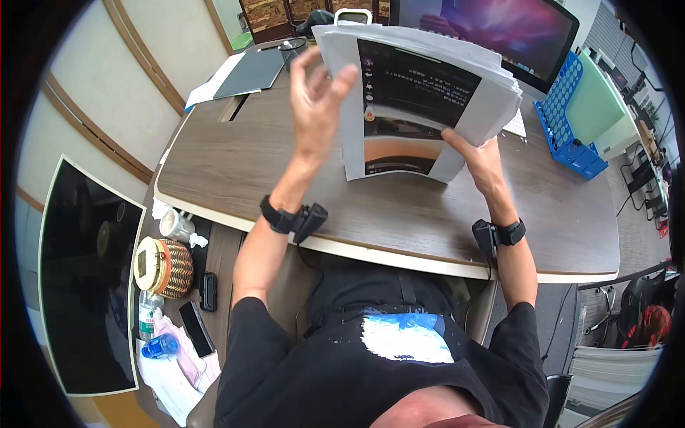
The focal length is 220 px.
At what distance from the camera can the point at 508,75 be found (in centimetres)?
13.4

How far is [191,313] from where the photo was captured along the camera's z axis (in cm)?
47.1

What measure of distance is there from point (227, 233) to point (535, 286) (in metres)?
0.754

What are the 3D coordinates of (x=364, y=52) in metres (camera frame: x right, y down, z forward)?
(0.015, -0.184, 0.193)

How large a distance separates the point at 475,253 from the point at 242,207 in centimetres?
49.3

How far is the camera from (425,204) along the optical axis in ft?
1.403

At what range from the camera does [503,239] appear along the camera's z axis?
306 mm

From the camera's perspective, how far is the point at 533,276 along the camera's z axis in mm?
292

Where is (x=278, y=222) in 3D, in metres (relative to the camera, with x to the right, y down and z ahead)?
(-0.100, 0.007, 0.296)

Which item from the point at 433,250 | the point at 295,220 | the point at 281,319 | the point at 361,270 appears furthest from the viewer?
the point at 281,319

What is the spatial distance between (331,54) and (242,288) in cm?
35.9

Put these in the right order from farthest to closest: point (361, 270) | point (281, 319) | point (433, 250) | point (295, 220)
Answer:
point (281, 319)
point (361, 270)
point (433, 250)
point (295, 220)

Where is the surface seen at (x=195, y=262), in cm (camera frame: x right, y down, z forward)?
(-45.9, 13.1, 52.1)

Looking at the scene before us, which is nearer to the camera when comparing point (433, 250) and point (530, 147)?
point (433, 250)

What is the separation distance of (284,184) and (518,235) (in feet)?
1.196

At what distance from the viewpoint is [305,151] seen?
25.3cm

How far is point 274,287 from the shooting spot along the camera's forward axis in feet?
1.635

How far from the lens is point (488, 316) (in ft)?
1.464

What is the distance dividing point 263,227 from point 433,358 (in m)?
0.311

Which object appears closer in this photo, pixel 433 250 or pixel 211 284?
pixel 433 250

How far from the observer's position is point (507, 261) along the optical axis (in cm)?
31.0

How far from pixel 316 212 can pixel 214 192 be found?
312 millimetres
